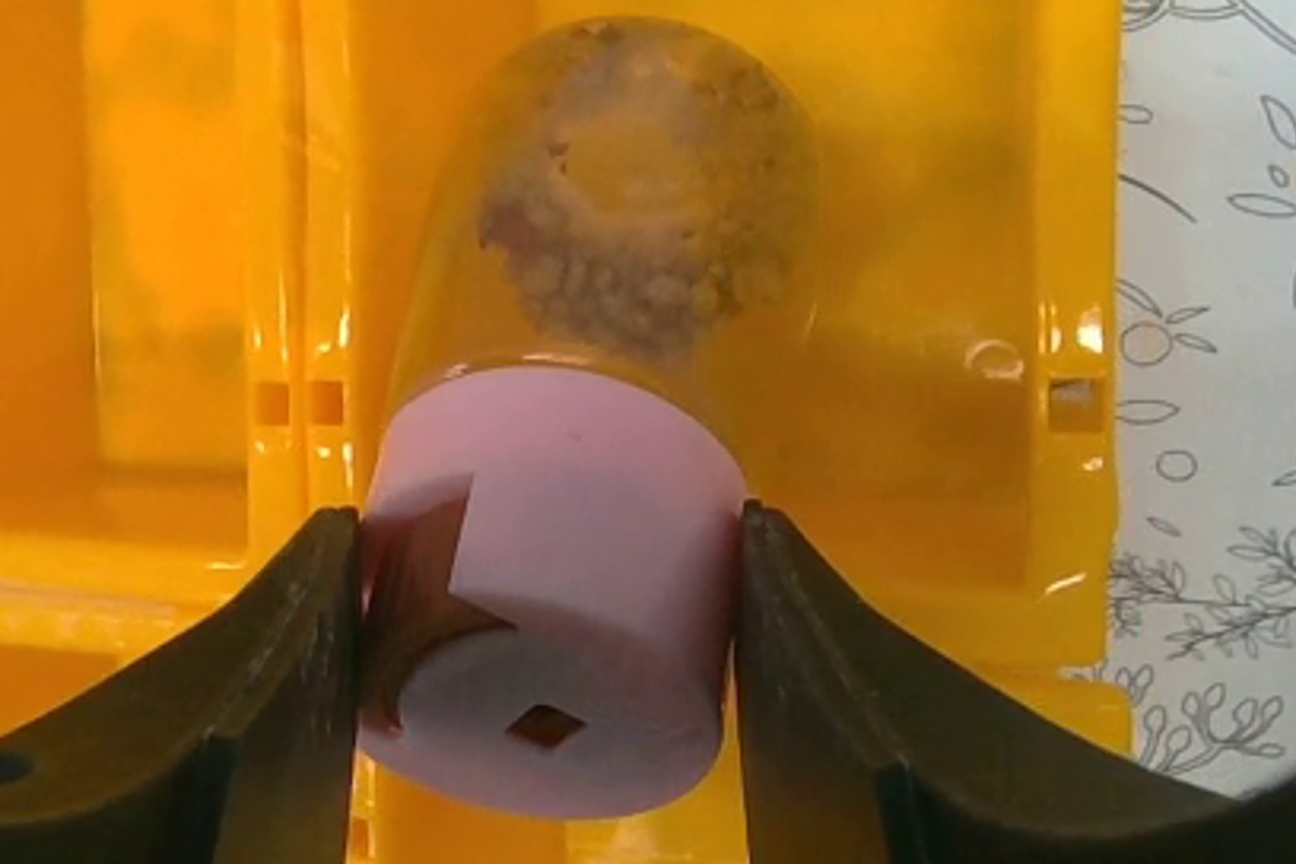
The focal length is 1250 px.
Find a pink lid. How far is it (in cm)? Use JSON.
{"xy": [573, 706], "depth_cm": 13.4}
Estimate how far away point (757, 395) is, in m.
0.16
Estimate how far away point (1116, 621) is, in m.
0.23
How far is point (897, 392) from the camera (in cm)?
24.0
